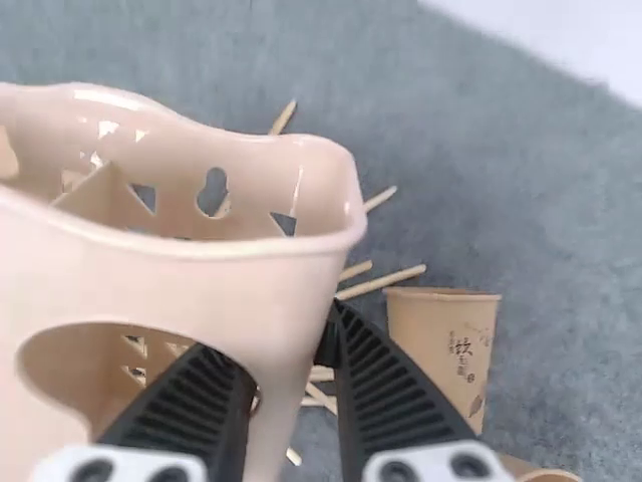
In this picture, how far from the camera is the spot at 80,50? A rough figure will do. 12 in
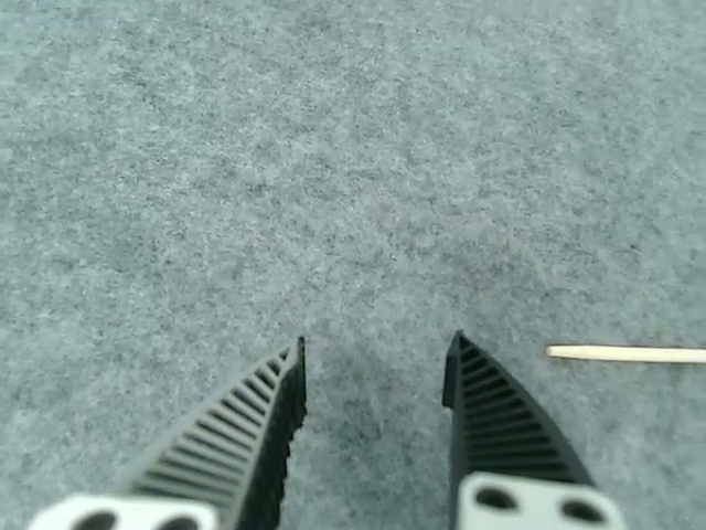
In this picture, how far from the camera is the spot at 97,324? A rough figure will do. 6 in
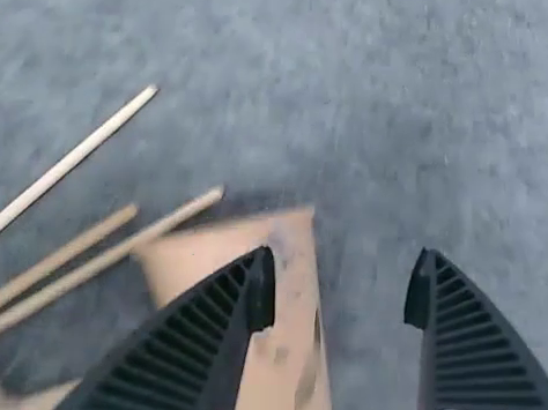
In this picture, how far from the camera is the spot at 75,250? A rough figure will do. 10 in
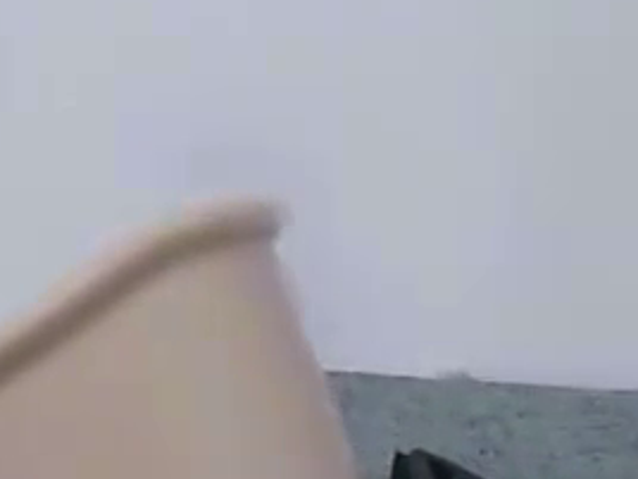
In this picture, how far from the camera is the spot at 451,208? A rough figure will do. 18 in
